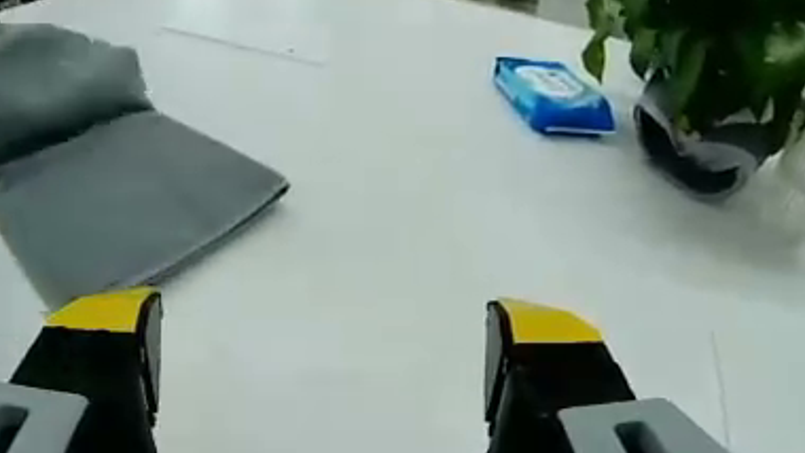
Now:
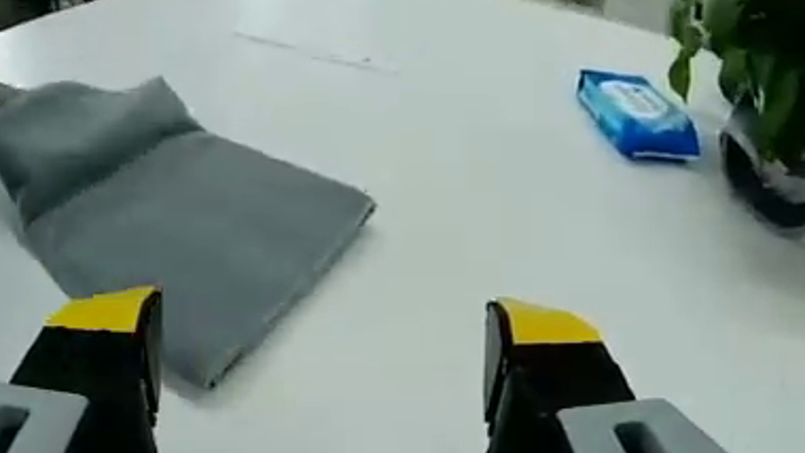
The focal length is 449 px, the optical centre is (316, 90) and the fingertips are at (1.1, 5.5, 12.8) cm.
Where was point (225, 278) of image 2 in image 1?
[152, 241]
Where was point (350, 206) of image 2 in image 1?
[263, 182]
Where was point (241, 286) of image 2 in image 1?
[158, 248]
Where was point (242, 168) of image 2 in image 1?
[184, 146]
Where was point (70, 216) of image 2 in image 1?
[27, 173]
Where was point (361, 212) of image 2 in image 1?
[273, 189]
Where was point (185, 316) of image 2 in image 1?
[115, 272]
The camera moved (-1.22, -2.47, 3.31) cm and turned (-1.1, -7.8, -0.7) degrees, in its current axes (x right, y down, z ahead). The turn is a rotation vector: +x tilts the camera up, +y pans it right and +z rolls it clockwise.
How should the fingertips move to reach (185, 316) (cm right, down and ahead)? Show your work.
Same point in image 1: (115, 272)
Lens distortion: too large to triangulate
Depth by eye ≈ 23.6 cm
Right of the camera ≈ -7.8 cm
Down from the camera ≈ 13.5 cm
Offset = (right, down, depth) − fingertips = (-7.8, 13.5, 23.6) − (1.1, 5.5, 12.8) = (-8.9, 8.0, 10.8) cm
Between the fingers? no
